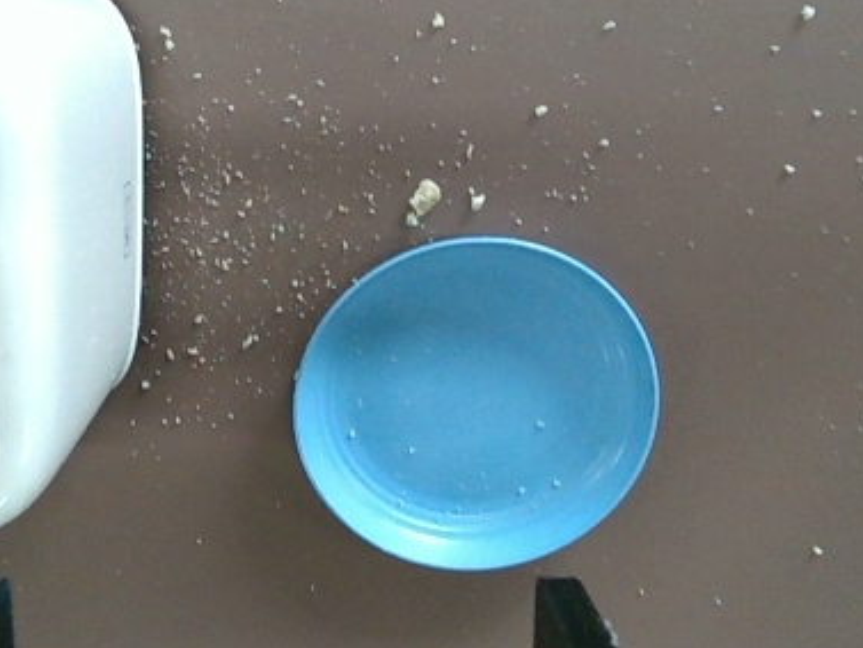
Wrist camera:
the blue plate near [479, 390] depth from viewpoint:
0.500 m.
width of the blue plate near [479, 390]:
0.196 m.
